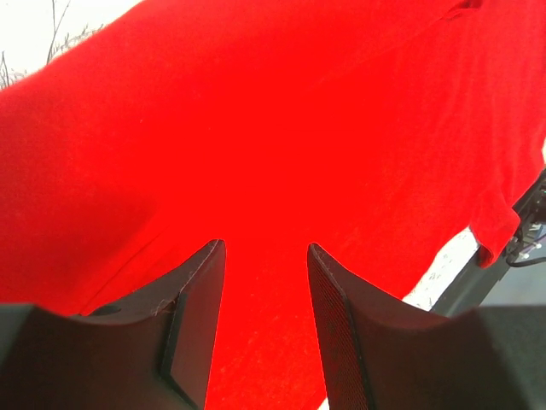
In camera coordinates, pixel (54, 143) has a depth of 15.5cm.
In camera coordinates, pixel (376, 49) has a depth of 25.0cm.
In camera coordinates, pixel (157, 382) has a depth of 6.4cm.
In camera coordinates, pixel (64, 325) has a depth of 3.9cm.
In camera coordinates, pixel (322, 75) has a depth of 22.8cm.
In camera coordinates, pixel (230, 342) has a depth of 25.3cm.
